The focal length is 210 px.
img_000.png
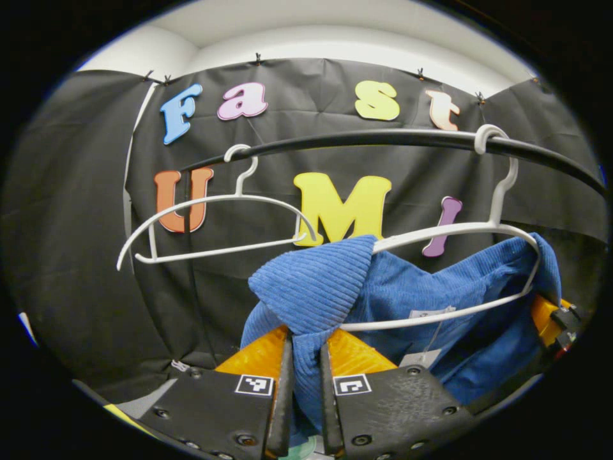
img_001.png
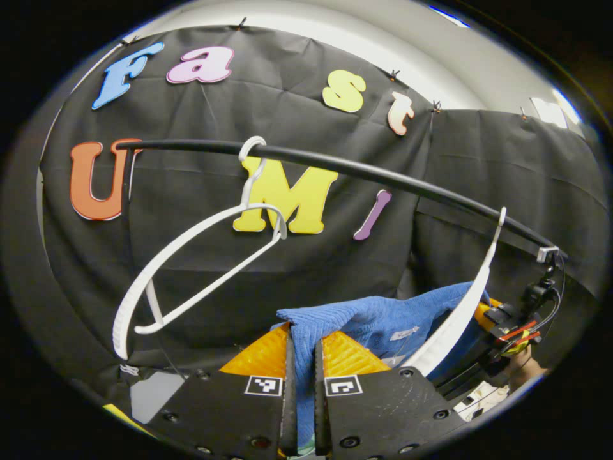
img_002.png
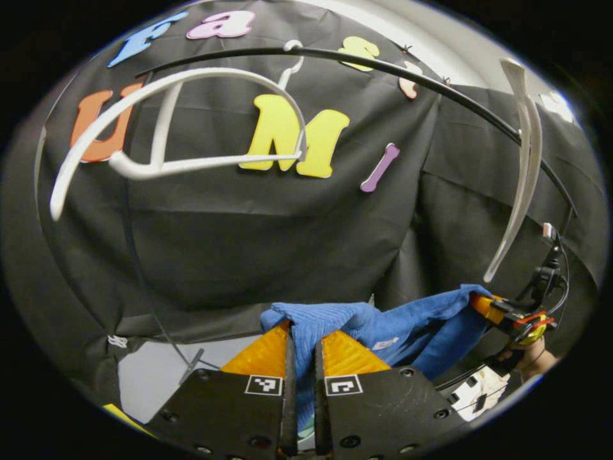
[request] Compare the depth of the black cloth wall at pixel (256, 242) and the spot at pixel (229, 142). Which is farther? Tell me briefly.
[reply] Probably the black cloth wall at pixel (256, 242).
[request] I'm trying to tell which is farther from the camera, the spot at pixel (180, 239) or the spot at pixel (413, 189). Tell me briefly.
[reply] Farther: the spot at pixel (413, 189)
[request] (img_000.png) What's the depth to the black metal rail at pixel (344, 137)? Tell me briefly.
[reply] Around 16.0 centimeters.
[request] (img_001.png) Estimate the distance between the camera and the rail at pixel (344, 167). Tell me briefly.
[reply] Estimated at 17.8 centimeters.
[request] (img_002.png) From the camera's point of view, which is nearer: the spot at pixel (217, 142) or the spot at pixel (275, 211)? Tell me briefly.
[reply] Should be the spot at pixel (217, 142).
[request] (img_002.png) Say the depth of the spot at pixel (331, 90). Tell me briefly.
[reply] Close to 49.8 centimeters.
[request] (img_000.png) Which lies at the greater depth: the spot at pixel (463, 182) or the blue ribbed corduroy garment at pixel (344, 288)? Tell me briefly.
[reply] The spot at pixel (463, 182), I'd say.
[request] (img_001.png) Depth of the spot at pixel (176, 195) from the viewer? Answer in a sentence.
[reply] The spot at pixel (176, 195) sits about 48.2 centimeters away.
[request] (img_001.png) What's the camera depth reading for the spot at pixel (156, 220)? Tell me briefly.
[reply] Roughly 47.6 centimeters from the viewpoint.
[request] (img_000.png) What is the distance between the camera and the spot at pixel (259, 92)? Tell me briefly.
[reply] Around 57.2 centimeters.
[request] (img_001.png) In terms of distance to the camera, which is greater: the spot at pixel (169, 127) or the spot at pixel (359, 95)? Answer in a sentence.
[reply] The spot at pixel (359, 95) is further away.
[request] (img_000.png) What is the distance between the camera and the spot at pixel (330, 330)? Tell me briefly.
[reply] Depth: 11.4 centimeters.
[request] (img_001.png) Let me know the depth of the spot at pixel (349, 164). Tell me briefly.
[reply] 17.6 centimeters or so.
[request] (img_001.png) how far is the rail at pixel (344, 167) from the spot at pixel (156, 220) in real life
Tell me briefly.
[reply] Somewhere around 56.5 centimeters.
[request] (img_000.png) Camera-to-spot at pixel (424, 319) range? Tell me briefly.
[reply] About 12.9 centimeters.
